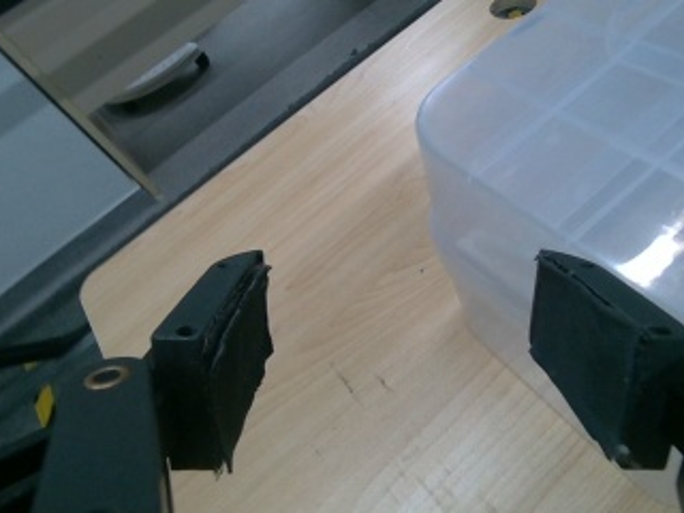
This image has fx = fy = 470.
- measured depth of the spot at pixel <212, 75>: 1.79 m
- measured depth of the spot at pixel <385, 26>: 1.62 m
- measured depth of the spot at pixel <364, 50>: 1.57 m
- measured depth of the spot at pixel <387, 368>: 0.33 m
